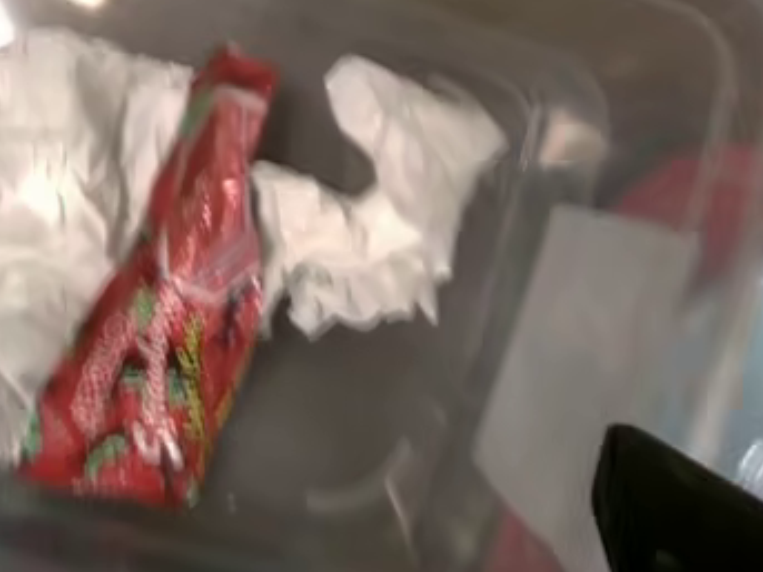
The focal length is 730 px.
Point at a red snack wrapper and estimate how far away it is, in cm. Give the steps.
Pixel: (134, 401)
Edge pixels: (98, 495), (263, 65)
Size in the image = sqrt((263 - 98)^2 + (495 - 65)^2) = 461 px
Physical size ≈ 13.5 cm
Depth = focal length * physical size / size in the image = 730 * 13.5 / 461 = 21.4 cm
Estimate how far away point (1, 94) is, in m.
0.202
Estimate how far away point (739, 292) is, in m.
0.140
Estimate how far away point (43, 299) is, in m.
0.205
